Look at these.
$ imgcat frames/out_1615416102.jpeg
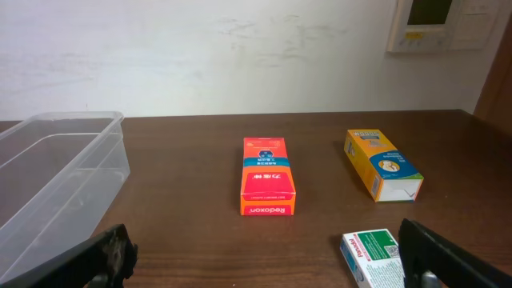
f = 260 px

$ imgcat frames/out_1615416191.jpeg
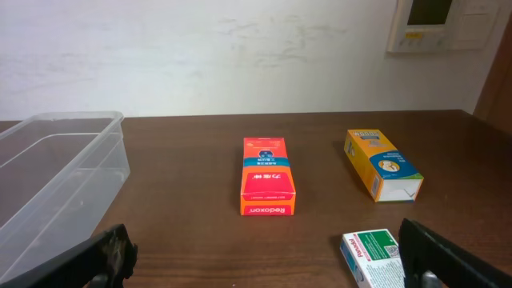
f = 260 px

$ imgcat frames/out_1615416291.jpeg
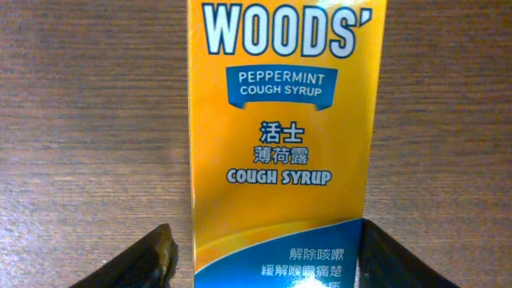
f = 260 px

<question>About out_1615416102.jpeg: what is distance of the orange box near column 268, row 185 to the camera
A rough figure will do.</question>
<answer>0.33 m</answer>
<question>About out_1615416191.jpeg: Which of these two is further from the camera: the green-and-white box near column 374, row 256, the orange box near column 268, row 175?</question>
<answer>the orange box</answer>
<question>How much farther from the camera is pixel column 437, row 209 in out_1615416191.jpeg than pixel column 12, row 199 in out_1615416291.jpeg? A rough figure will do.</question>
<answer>0.22 m</answer>
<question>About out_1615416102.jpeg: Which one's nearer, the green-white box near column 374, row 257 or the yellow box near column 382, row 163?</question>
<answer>the green-white box</answer>
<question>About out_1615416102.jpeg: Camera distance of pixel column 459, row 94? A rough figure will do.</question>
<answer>0.63 m</answer>
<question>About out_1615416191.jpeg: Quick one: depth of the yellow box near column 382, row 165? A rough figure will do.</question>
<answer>0.36 m</answer>
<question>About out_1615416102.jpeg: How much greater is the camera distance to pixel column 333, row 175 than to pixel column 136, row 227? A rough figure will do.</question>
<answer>0.09 m</answer>
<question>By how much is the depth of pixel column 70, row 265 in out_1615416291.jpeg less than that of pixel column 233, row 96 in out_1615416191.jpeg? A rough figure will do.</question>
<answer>0.48 m</answer>
